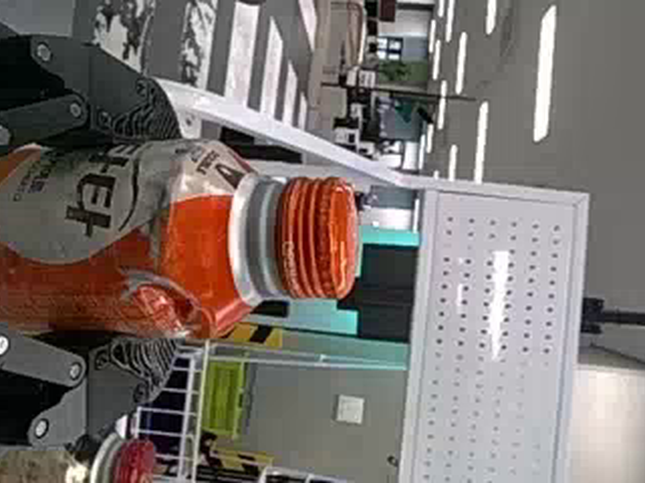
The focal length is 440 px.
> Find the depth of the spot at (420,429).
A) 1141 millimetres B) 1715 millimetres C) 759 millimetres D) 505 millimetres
D
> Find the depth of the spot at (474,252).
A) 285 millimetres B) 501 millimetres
B
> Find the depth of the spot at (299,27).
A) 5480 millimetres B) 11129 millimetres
A
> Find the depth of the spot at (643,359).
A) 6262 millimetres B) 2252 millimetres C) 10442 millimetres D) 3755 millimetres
B
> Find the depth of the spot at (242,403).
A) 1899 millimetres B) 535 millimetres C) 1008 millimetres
A
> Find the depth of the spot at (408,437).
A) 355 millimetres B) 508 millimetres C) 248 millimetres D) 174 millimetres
B
